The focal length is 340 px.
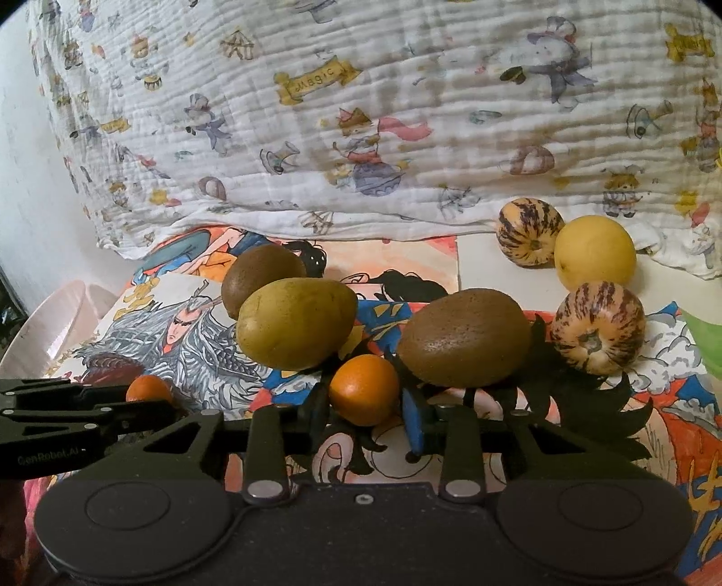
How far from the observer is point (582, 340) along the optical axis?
0.459 ft

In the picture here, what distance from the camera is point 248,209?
1.074ft

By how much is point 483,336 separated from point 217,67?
0.308 m

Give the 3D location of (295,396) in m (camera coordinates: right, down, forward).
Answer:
(-0.040, 0.050, 0.189)

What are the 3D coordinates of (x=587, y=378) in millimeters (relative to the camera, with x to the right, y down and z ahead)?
(118, 36, 149)

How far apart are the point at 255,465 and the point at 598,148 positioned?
0.282 meters

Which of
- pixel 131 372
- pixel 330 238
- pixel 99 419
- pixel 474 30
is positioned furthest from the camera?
pixel 330 238

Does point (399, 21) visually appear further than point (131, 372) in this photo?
No

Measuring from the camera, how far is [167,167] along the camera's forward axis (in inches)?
13.12

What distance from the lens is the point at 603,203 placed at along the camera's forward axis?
22.2 cm

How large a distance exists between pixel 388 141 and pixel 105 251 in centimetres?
66.5

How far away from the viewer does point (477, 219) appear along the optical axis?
26.2 cm

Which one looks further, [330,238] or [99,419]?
[330,238]

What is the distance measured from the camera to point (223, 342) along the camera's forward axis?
0.752ft

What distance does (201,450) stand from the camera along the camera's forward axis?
0.219ft

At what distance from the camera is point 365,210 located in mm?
284

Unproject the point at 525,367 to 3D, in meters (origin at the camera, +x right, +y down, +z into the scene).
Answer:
(0.086, 0.031, 0.165)

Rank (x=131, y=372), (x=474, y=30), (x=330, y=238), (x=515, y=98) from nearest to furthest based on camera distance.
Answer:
(x=474, y=30), (x=515, y=98), (x=131, y=372), (x=330, y=238)

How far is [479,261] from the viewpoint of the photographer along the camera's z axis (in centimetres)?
24.8

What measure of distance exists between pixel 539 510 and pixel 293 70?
297 millimetres

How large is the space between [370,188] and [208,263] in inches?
7.17

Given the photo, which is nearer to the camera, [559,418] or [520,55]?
[559,418]

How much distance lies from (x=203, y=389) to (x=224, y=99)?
25.2 cm
